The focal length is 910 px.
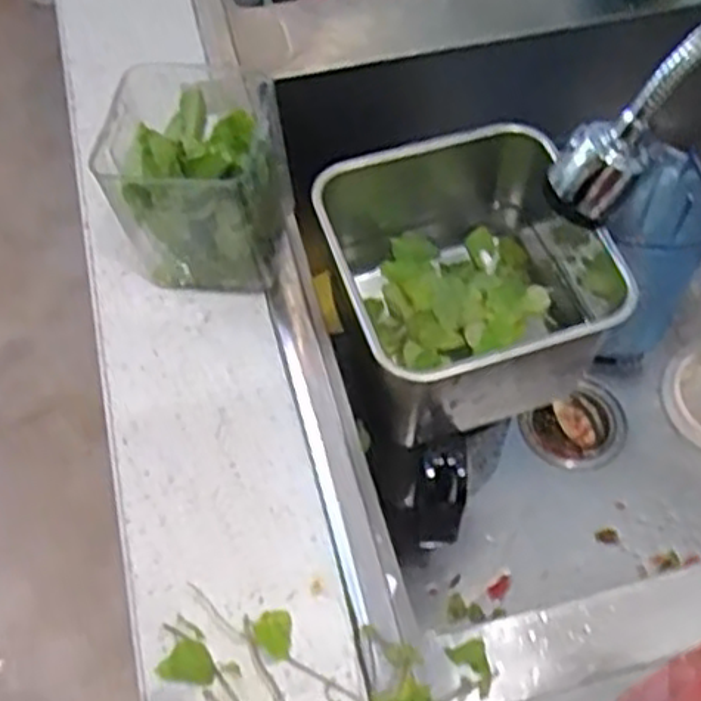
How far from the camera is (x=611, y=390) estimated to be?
0.946 meters

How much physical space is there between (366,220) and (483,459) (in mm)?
217

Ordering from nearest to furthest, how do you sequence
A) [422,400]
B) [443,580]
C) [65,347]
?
1. [422,400]
2. [443,580]
3. [65,347]

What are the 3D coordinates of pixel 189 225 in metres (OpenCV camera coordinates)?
(-0.104, -0.082, 0.597)

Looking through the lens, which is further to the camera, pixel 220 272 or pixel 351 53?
pixel 351 53

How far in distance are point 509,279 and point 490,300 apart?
36mm

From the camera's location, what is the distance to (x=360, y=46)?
0.852 metres

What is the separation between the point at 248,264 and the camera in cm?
62.3

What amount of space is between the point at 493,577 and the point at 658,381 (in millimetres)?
280

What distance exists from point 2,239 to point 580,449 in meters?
1.270

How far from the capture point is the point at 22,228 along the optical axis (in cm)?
174.0

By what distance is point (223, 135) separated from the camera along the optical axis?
639 millimetres

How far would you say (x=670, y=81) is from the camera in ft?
1.671

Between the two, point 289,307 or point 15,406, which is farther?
point 15,406

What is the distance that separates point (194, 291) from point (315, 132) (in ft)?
0.899

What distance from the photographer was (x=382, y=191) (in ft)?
2.154

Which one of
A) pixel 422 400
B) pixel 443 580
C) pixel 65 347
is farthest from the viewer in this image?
pixel 65 347

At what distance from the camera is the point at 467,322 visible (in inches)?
25.30

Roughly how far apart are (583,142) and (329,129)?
0.348 meters

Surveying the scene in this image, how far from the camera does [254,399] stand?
0.605 metres

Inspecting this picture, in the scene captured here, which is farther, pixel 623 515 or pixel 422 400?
pixel 623 515

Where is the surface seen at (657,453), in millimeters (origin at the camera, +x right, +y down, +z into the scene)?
(312, 105, 908)

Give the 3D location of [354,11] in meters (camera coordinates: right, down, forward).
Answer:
(0.005, -0.321, 0.859)
